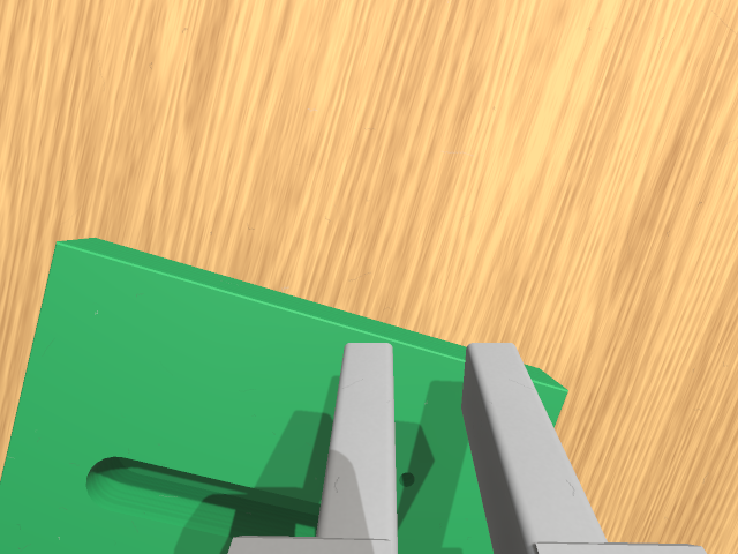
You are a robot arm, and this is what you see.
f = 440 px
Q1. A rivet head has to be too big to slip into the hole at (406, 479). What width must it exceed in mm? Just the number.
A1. 5

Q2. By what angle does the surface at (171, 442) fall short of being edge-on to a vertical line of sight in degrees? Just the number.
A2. 90

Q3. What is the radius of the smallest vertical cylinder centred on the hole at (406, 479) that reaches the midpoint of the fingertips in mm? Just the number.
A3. 40

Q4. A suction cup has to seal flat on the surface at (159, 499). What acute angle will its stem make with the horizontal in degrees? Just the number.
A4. 0

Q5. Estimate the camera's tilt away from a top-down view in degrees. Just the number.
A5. 10

